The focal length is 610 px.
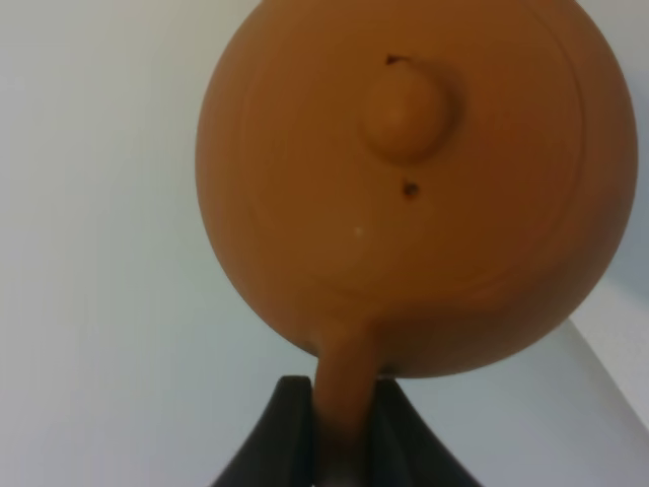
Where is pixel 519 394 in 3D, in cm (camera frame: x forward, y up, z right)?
(31.3, -7.8, 9.9)

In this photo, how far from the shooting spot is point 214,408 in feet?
0.98

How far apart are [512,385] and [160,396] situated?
0.17 meters

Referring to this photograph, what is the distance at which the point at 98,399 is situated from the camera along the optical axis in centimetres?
29.8

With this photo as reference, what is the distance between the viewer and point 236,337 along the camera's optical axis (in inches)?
11.47

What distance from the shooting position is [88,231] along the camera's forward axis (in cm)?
28.1

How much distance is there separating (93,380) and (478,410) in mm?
190

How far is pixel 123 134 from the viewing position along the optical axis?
0.27 meters

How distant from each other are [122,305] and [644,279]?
23.5cm

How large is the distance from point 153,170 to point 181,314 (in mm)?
67

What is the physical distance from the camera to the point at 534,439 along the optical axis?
0.32 m

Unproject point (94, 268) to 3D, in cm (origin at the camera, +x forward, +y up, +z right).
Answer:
(28.5, -1.3, -10.4)

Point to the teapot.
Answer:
(416, 183)

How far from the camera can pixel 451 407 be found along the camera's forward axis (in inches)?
12.29

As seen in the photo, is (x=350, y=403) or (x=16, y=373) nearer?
(x=350, y=403)

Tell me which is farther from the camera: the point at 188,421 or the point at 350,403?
the point at 188,421

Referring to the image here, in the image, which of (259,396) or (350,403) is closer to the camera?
(350,403)

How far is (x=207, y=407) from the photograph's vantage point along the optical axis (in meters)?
0.30
